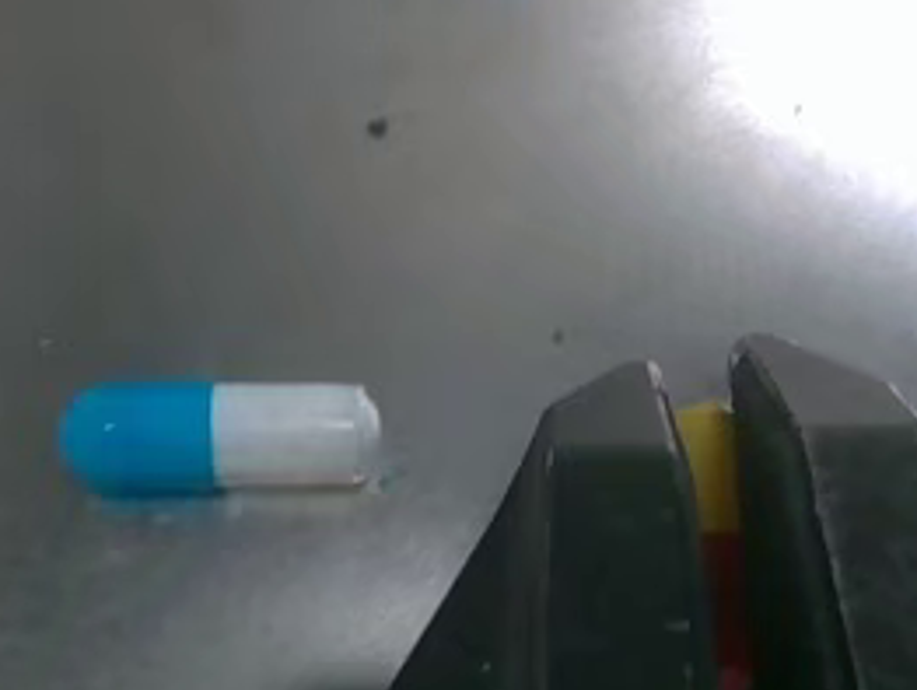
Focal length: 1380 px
[request] Measure longest side of the blue-white capsule located at [138, 436].
[reply] 0.9 inches
